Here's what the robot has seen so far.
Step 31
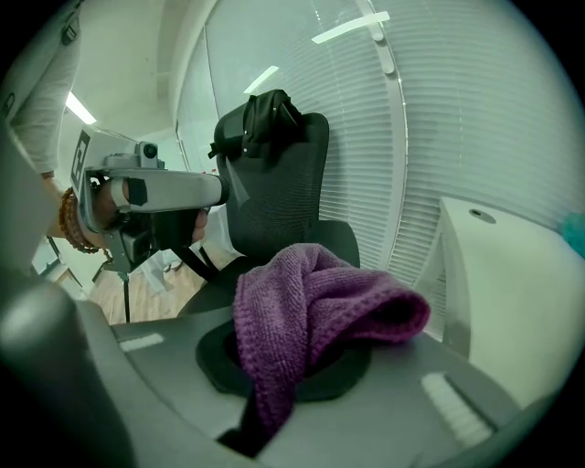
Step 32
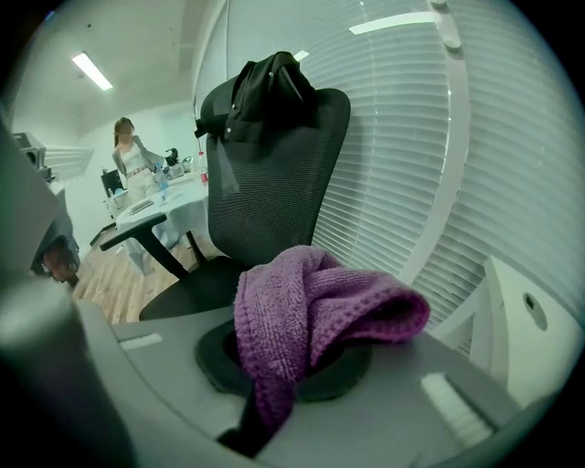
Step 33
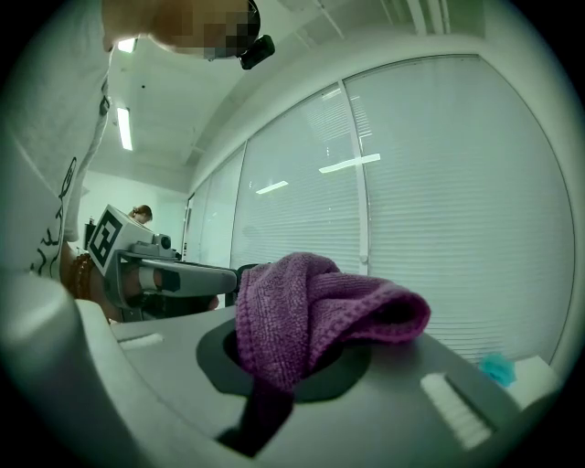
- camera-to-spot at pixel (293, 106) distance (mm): 995
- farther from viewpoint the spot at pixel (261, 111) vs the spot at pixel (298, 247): spot at pixel (261, 111)
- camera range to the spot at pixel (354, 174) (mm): 617
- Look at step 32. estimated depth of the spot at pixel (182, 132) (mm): 2511
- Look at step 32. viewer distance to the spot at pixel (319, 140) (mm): 276
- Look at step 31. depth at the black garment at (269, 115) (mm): 359
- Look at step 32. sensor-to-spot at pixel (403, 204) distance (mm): 250
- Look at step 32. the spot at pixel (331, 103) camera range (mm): 237
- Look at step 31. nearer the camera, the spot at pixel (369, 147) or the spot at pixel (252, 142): spot at pixel (369, 147)
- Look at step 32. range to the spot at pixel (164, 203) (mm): 591
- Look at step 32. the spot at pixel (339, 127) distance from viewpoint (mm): 246
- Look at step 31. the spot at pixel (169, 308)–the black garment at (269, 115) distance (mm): 1693
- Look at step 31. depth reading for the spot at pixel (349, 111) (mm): 343
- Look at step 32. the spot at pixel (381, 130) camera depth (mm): 230
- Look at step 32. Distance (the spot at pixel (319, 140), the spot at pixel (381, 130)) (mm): 142
